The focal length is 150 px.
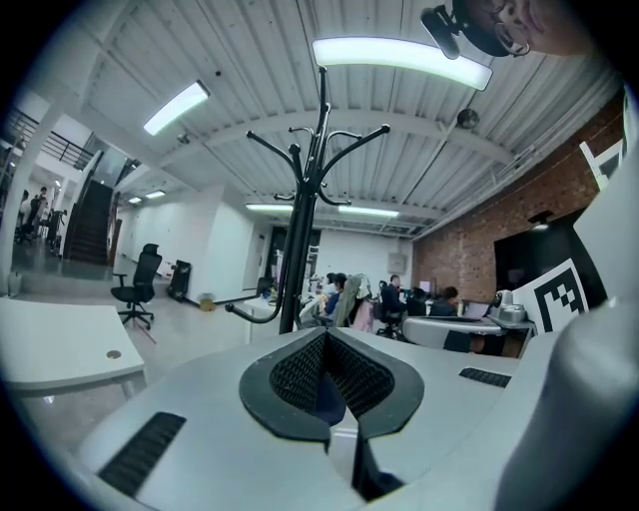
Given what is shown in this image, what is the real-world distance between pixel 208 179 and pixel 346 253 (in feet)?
13.617

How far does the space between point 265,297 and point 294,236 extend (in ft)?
5.104

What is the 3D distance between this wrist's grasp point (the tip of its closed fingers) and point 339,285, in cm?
184.0

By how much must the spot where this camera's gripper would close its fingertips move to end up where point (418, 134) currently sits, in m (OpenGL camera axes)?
(1.002, 1.328, -1.070)

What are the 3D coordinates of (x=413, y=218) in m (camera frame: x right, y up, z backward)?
(2.384, 0.965, -3.569)

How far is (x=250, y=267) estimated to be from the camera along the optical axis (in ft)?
13.722

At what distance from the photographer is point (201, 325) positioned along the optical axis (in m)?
1.914

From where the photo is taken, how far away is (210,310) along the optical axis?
260.4 cm

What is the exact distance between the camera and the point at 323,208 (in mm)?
4020

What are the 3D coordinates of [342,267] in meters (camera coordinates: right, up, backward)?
(0.583, -0.390, -4.377)

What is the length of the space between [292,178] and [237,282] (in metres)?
2.959

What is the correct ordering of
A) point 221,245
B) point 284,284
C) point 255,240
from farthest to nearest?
point 255,240 > point 221,245 > point 284,284

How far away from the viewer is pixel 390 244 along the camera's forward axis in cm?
429.8

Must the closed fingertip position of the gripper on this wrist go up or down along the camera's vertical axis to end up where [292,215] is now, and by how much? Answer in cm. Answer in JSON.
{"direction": "up", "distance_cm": 15.1}

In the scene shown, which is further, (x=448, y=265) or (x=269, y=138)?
(x=448, y=265)

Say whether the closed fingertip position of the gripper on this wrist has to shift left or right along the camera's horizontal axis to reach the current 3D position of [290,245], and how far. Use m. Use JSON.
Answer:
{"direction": "left", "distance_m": 0.084}

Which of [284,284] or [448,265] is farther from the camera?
[448,265]

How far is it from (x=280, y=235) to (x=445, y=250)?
15.091 feet

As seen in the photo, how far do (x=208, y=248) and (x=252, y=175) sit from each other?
1.805m

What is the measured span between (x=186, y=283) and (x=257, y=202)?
264.3 centimetres

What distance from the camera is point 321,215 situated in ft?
13.519

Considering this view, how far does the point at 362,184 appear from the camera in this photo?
2682 mm

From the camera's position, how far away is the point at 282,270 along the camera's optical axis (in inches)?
13.41

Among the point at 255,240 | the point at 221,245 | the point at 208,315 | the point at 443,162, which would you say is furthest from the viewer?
the point at 255,240

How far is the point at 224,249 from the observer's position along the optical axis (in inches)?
126.39

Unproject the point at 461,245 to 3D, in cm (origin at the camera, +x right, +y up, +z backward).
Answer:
(255.7, 17.9, -220.7)

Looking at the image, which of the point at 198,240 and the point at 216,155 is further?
the point at 198,240
